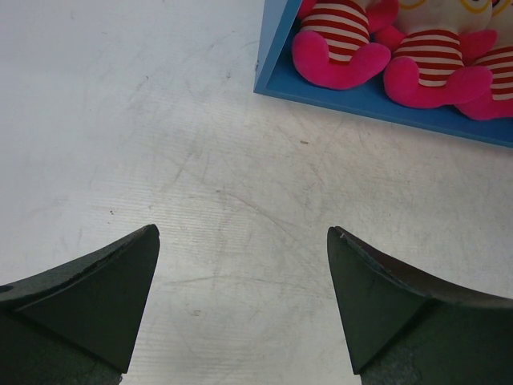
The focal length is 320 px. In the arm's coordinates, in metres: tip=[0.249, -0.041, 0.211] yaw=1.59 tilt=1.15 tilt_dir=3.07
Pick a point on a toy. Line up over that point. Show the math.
Toy: at (335, 56)
Spot straight below the gripper: (214, 256)
Offset right in the image ≈ 0.118 m
Offset up in the image ≈ 0.216 m
Image right, in the arm's axes = (cos(yaw), sin(yaw)) = (cos(1.59), sin(1.59)) = (-0.019, 1.000)
Image up, in the arm's axes = (-sin(yaw), cos(yaw)) = (-1.000, -0.019)
Move = offset right * image right + offset up * image up = 0.118 * (-0.019, 1.000) + 0.216 * (-1.000, -0.019) = (-0.218, 0.114) m
Goal = tip + move = (0.249, -0.041) + (-0.218, 0.114) = (0.031, 0.073) m
Distance to move = sqrt((-0.218)^2 + 0.114^2) = 0.246 m
Already lined up (within 0.02 m)? 0.246 >= 0.02, so no
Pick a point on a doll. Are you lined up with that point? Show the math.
Doll: at (495, 103)
Spot straight below the gripper: (214, 256)
Offset right in the image ≈ 0.337 m
Offset up in the image ≈ 0.193 m
Image right, in the arm's axes = (cos(yaw), sin(yaw)) = (cos(1.59), sin(1.59)) = (-0.019, 1.000)
Image up, in the arm's axes = (-sin(yaw), cos(yaw)) = (-1.000, -0.019)
Move = offset right * image right + offset up * image up = 0.337 * (-0.019, 1.000) + 0.193 * (-1.000, -0.019) = (-0.199, 0.333) m
Goal = tip + move = (0.249, -0.041) + (-0.199, 0.333) = (0.050, 0.292) m
Distance to move = sqrt((-0.199)^2 + 0.333^2) = 0.388 m
Lined up (within 0.02 m)? 0.388 >= 0.02, so no
